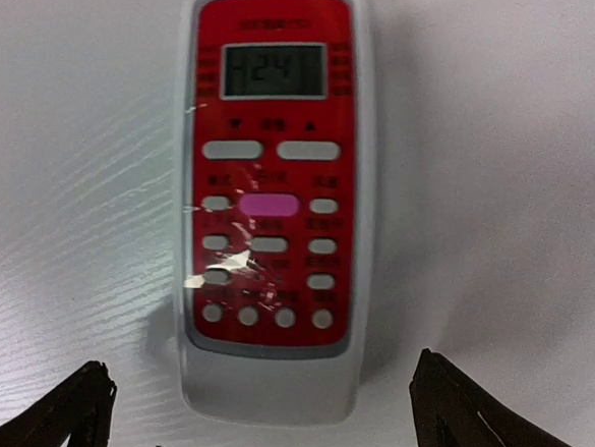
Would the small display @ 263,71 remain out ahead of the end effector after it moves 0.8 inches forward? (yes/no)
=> yes
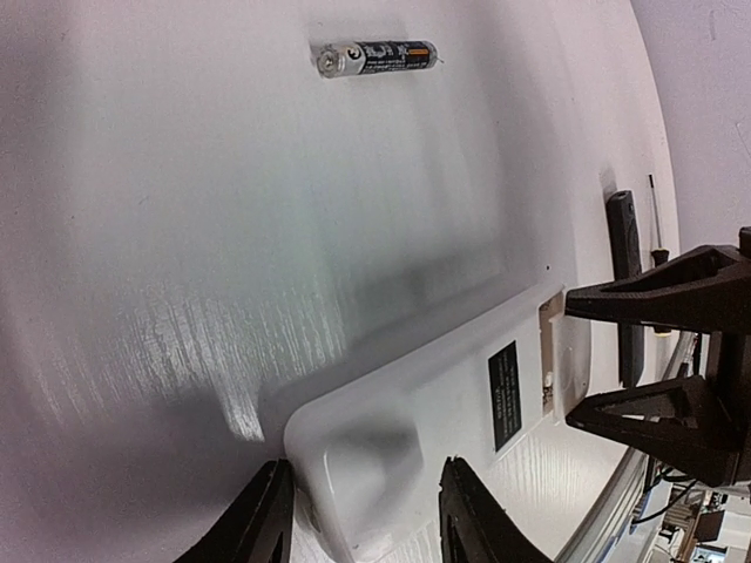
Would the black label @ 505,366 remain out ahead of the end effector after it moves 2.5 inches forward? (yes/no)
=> no
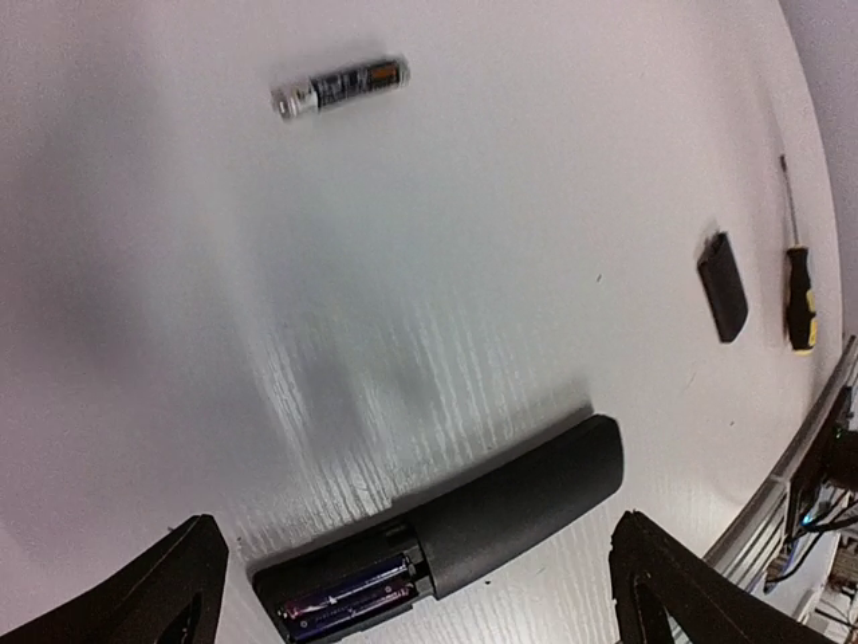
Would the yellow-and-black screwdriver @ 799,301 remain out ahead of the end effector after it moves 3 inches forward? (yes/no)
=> yes
